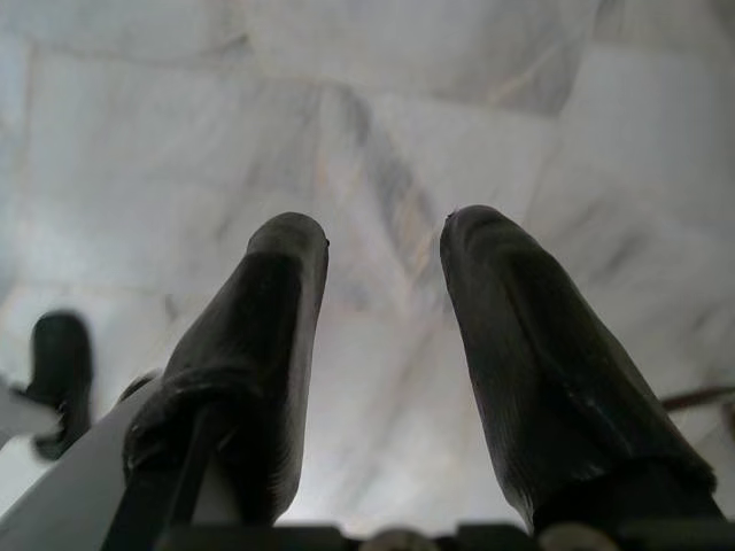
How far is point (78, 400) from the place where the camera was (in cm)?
55.9

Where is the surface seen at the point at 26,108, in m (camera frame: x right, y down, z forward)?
(-0.440, -0.210, 0.615)

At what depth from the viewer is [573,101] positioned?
76.6 cm

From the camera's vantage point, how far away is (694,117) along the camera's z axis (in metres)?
0.866

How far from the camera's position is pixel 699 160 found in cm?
86.7

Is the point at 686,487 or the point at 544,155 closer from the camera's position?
the point at 686,487

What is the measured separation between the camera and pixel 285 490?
86mm

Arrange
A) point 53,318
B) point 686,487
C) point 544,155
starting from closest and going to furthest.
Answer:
point 686,487, point 53,318, point 544,155

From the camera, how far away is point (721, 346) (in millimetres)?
866

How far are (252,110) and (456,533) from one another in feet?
2.151

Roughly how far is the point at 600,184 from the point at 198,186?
64.7 cm

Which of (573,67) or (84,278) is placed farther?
(573,67)

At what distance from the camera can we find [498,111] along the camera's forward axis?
692mm

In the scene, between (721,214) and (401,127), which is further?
(721,214)

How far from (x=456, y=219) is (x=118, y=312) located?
63.1cm

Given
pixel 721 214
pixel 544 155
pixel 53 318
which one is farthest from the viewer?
pixel 721 214

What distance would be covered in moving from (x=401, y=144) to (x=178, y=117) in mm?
307

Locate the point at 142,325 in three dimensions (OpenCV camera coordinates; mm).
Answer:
(-294, 77, 625)

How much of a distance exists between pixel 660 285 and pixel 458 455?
0.505 metres

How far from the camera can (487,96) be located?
68.7 centimetres

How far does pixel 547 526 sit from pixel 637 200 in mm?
895

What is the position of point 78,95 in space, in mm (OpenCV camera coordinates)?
(-377, -229, 621)

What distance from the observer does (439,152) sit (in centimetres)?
67.0
